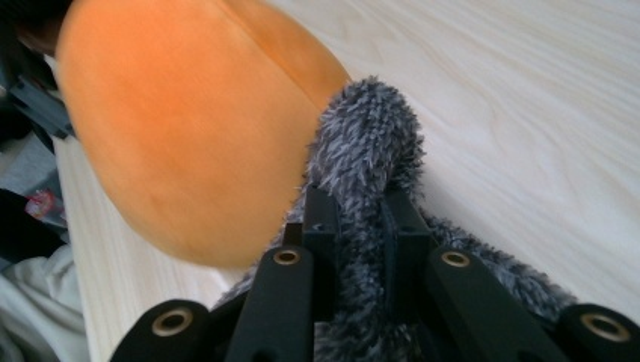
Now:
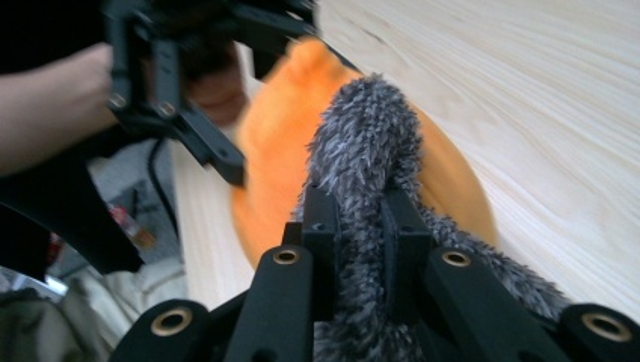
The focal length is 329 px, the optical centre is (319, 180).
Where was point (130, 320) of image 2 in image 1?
[42, 309]
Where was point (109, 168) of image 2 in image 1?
[27, 150]
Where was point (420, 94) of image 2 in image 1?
[320, 16]
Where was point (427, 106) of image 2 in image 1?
[327, 28]
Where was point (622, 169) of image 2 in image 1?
[513, 72]
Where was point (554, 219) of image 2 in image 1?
[449, 131]
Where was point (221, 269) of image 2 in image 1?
[110, 236]
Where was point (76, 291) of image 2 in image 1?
out of view
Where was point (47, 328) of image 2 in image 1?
out of view
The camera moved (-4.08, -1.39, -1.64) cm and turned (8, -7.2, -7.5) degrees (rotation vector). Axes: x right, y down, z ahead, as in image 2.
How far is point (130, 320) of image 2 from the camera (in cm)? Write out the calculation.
Match in image 1: (42, 309)
Lens distortion: small
With the camera's turn undone = (42, 309) rotated by (-8, 7.2, 7.5) degrees = (77, 315)
Disparity in x = 77 - 130 = -53 px
Pixels from centre = 77 - 319 = -242 px
Depth = (focal length * move right - pixels from centre * move ahead) / disparity = (329 * (-4.08) - (-242) * (-1.64)) / (-53) = (-1342.32 - 396.88) / (-53) = -1739.2 / (-53) = 32.8 cm
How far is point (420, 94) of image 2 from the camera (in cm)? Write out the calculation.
Match in image 1: (320, 16)
Lens distortion: small
With the camera's turn undone = (320, 16) rotated by (-8, 7.2, 7.5) degrees = (378, 72)
Disparity in x = 378 - 420 = -42 px
Pixels from centre = 378 - 319 = 59 px
Depth = (focal length * move right - pixels from centre * move ahead) / disparity = (329 * (-4.08) - 59 * (-1.64)) / (-42) = (-1342.32 - (-96.76)) / (-42) = -1245.56 / (-42) = 29.7 cm
